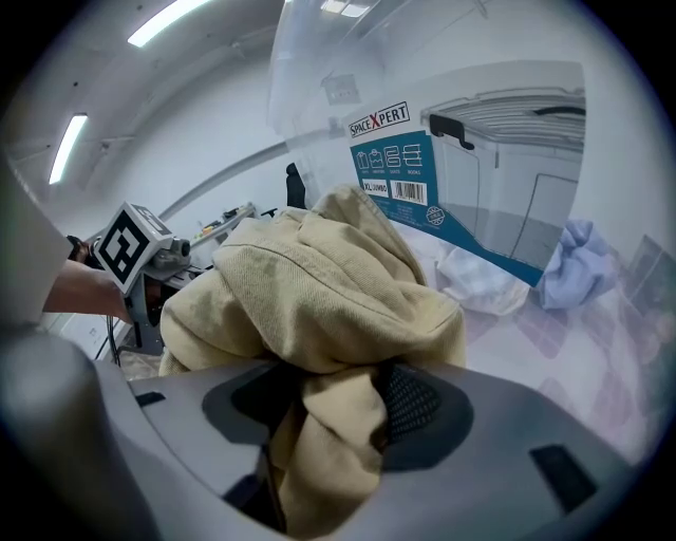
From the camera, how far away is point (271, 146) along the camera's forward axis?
1806 mm

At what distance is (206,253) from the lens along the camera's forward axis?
249.4 cm

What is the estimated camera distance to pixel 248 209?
211.8cm

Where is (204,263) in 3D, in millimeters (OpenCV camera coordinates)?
(-2612, -216, 2612)

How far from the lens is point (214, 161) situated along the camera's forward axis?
1724 millimetres

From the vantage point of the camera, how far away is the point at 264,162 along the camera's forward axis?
1963 mm

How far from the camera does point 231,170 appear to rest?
1.922 m

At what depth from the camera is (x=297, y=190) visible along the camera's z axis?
1.815m

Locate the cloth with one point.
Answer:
(318,286)

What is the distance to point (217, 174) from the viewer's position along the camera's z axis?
189.1cm
